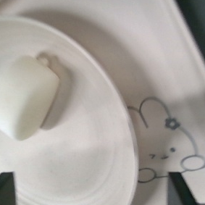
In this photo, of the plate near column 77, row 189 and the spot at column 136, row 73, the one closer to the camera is the spot at column 136, row 73.
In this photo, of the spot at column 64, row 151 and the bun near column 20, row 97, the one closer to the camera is the bun near column 20, row 97.
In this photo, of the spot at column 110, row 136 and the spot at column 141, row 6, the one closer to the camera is the spot at column 141, row 6.
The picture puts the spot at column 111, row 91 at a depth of 20.4 centimetres.
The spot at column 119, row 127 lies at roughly 21.2 centimetres from the camera.
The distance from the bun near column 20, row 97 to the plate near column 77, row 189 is 9.6 centimetres.
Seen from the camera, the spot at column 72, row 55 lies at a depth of 20.9 centimetres.
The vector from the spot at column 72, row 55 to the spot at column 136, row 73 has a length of 5.1 centimetres.
